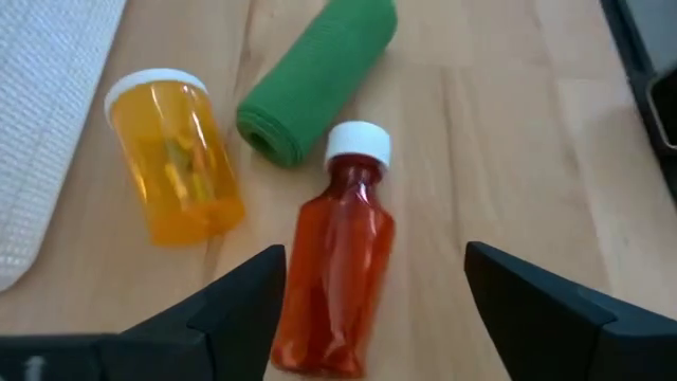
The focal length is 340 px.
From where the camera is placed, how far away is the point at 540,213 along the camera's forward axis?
0.517 ft

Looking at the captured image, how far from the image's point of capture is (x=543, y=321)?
7.1 centimetres

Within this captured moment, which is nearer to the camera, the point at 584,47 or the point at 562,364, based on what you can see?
the point at 562,364

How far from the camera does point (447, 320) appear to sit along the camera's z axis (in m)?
0.140

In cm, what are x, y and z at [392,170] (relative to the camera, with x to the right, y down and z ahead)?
(2.5, -1.1, 16.5)

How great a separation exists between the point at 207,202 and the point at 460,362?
4.68 inches

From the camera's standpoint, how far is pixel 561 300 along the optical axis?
0.067 meters

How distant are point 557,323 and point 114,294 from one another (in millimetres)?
155

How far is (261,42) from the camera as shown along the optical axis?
0.197m

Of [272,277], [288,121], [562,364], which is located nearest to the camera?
[562,364]

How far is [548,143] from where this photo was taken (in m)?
0.172

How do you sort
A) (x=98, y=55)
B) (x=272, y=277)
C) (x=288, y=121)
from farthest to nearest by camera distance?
(x=98, y=55), (x=288, y=121), (x=272, y=277)

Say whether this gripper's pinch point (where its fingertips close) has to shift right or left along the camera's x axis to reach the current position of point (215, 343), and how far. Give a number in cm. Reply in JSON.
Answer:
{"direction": "left", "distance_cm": 3.2}

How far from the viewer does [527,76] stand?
0.623 ft

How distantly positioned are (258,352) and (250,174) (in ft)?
0.317

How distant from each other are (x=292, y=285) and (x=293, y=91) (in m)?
0.079

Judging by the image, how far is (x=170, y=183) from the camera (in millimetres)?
134

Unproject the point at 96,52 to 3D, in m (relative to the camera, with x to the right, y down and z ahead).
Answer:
(-0.128, -0.074, 0.177)

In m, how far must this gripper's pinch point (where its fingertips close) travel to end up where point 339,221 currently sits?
0.024

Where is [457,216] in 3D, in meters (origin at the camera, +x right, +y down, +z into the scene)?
(0.053, 0.010, 0.157)

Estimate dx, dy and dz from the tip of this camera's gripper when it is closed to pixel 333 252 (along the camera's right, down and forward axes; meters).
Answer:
(-0.013, 0.002, 0.015)

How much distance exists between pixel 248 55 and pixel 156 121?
0.251ft

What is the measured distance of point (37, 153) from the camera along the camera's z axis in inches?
5.76

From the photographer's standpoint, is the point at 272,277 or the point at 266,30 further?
the point at 266,30

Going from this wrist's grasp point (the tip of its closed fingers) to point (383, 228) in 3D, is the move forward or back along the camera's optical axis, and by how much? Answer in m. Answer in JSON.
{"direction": "forward", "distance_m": 0.025}

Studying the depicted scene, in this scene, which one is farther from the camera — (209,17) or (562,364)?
(209,17)
